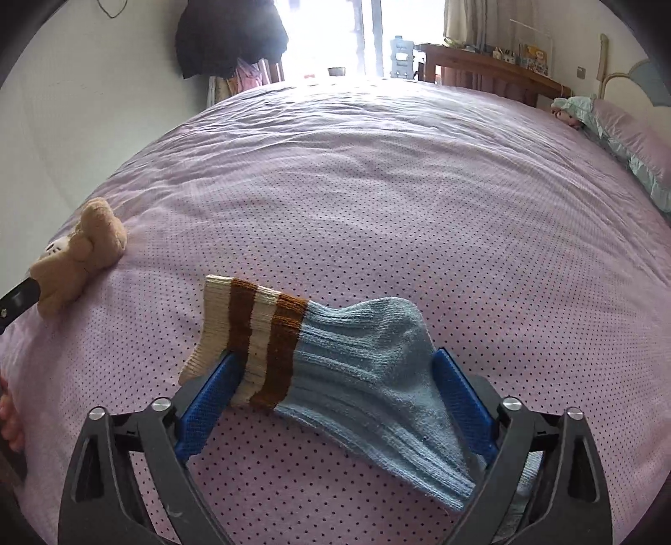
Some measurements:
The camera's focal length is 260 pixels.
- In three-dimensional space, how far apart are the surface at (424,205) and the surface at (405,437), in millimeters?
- About 165 millimeters
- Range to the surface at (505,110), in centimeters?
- About 52.4 centimeters
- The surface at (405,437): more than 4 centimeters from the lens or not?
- Yes
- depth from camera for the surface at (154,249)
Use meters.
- About 0.173 meters
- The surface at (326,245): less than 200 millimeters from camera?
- Yes
